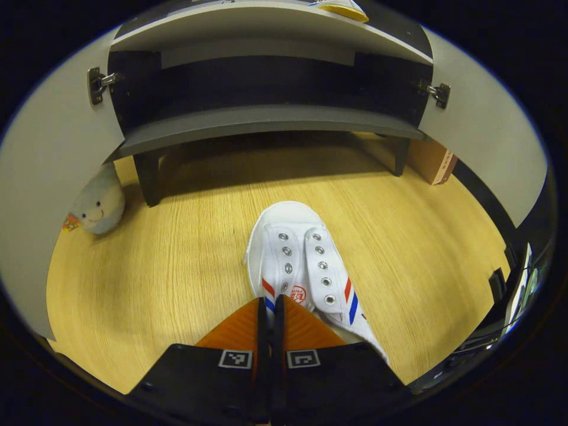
Quick one: depth of point [171, 251]? Round it. 8 inches
Which is farther away in this picture, the wooden floor near [157, 260] or point [294, 186]? point [294, 186]
Depth check: which is nearer the camera, point [228, 321] or the shoe cabinet near [258, 118]? point [228, 321]
Next, the distance between the shoe cabinet near [258, 118] and the wooden floor near [157, 260]. Round it. 9 inches
In terms of distance from the camera, by what margin does point [249, 168] exceed point [168, 288]? Round it. 6 inches
